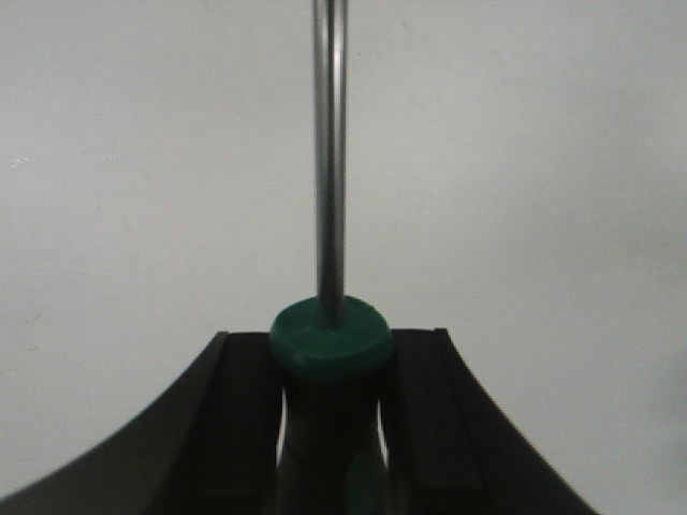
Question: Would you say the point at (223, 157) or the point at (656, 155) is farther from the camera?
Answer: the point at (656, 155)

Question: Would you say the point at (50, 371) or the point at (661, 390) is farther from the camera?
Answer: the point at (661, 390)

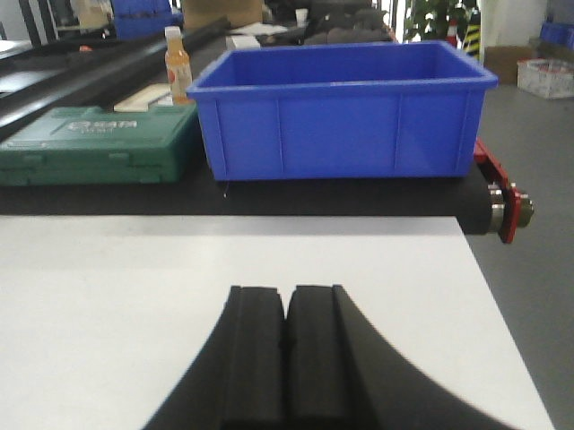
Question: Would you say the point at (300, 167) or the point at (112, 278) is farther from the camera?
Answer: the point at (300, 167)

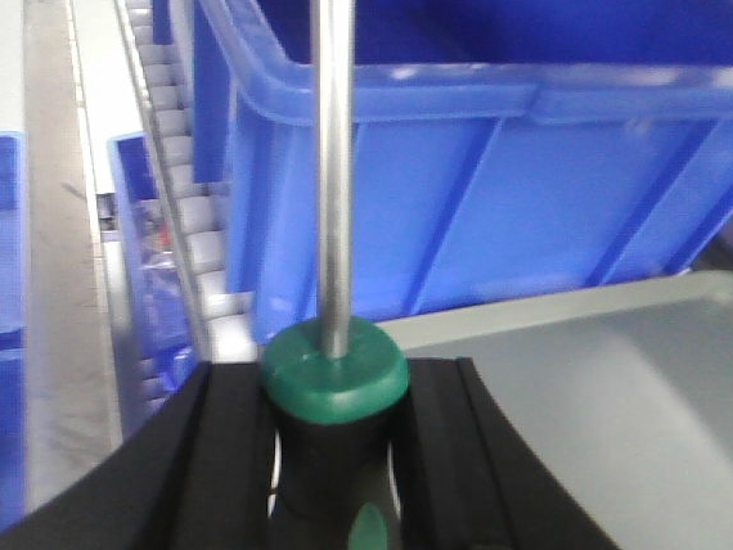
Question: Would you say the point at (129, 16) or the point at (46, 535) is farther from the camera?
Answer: the point at (129, 16)

